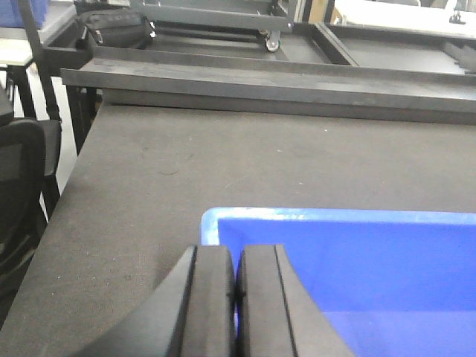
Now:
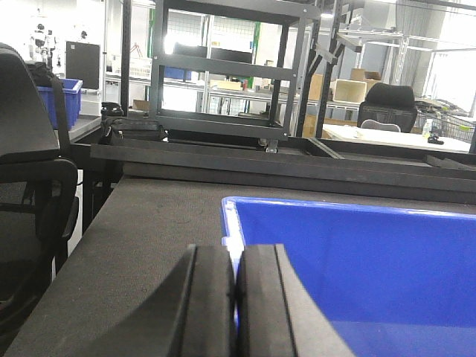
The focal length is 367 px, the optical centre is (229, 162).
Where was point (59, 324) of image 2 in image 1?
[40, 329]
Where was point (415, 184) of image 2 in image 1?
[427, 107]
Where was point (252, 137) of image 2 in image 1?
[251, 29]
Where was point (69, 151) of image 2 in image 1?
[43, 57]
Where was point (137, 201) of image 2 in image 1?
[120, 142]
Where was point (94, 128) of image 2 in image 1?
[69, 20]
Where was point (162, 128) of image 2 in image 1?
[147, 20]
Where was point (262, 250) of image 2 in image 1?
on the gripper
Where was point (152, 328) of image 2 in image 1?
on the gripper
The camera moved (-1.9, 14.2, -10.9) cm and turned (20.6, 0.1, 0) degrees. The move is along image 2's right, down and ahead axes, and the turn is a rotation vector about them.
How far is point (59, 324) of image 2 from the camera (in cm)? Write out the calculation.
Match in image 1: (40, 329)
Lens distortion: small
With the camera's turn undone = (40, 329) rotated by (-20.6, -0.1, 0) degrees = (-16, 530)
Parallax in y = 530 - 324 = 206 px
Pixels from centre = 530 - 162 = 368 px
Depth = (focal length × move down - pixels from centre × move ahead) / parallax = (367 × 14.2 - 368 × (-10.9)) / 206 = (5211.4 - (-4011.2)) / 206 = 9222.6 / 206 = 44.8 cm
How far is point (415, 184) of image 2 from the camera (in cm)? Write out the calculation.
Match in image 1: (427, 107)
Lens distortion: small
With the camera's turn undone = (427, 107) rotated by (-20.6, -0.1, 0) degrees = (428, 241)
Parallax in y = 241 - 184 = 57 px
Pixels from centre = 241 - 162 = 79 px
Depth = (focal length × move down - pixels from centre × move ahead) / parallax = (367 × 14.2 - 79 × (-10.9)) / 57 = (5211.4 - (-861.1)) / 57 = 6072.5 / 57 = 106.5 cm
